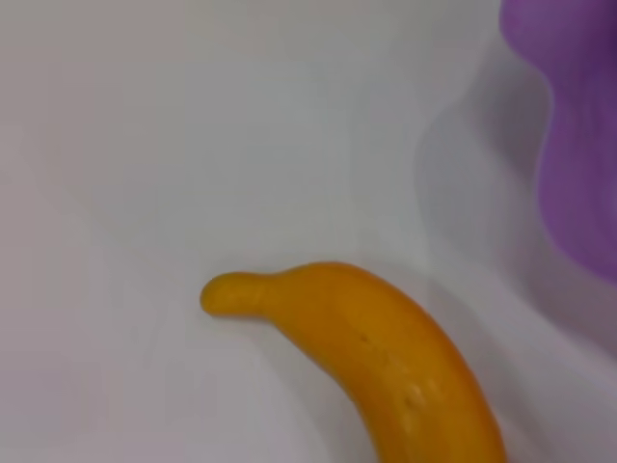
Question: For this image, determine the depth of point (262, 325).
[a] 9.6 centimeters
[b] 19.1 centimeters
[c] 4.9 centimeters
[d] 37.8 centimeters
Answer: b

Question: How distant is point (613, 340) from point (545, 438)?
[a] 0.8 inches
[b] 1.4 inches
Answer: b

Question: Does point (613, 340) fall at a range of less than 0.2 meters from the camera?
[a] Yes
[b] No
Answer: a

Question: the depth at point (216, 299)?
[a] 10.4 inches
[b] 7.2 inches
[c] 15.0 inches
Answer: b

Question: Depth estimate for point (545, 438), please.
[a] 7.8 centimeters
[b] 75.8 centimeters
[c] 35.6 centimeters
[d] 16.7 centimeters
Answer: d

